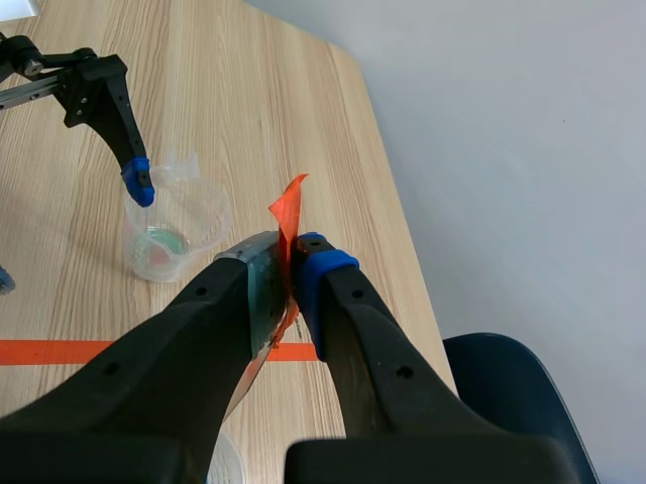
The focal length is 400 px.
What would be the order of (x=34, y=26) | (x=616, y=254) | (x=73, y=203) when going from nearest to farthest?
(x=73, y=203), (x=34, y=26), (x=616, y=254)

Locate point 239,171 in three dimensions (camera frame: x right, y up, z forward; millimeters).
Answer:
(-119, 91, 530)

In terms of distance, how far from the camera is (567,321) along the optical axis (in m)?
1.105

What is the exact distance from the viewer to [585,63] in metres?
0.712

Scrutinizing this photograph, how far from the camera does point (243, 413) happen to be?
1.245 feet

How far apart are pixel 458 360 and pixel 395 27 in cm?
65.0

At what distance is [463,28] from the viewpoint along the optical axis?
752 millimetres

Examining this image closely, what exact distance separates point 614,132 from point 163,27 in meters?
0.835

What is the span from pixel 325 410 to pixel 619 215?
813 mm

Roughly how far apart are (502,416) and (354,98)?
2.000 ft

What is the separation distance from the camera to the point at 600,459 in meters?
1.465

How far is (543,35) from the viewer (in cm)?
71.1

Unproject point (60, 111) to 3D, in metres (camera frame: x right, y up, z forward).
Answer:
(-0.298, 0.142, 0.432)

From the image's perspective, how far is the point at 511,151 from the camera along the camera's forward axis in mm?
867

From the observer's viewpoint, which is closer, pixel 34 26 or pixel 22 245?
pixel 22 245

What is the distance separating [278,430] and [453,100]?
2.432 feet

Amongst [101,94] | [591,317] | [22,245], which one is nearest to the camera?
[101,94]

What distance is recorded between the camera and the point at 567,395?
130.3cm

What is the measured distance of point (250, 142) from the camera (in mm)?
569

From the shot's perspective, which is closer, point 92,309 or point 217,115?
point 92,309

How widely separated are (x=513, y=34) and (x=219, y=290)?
83.7cm

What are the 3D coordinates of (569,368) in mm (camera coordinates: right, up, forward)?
(754, -404, 1221)

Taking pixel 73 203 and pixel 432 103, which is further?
pixel 432 103
